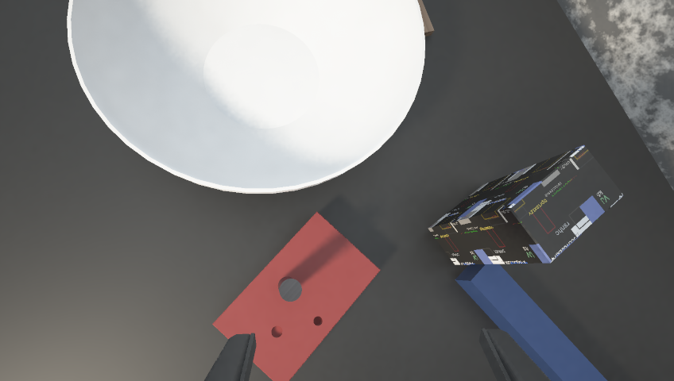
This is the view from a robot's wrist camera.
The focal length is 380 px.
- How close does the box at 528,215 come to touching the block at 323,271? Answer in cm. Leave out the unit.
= 5.7
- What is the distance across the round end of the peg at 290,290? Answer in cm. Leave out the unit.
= 1.2
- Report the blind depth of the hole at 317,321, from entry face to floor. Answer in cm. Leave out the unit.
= 0.6
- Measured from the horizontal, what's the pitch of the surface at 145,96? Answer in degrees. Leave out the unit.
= 40
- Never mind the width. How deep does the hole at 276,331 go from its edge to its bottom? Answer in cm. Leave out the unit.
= 0.4
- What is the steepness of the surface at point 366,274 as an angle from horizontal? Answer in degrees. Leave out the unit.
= 0
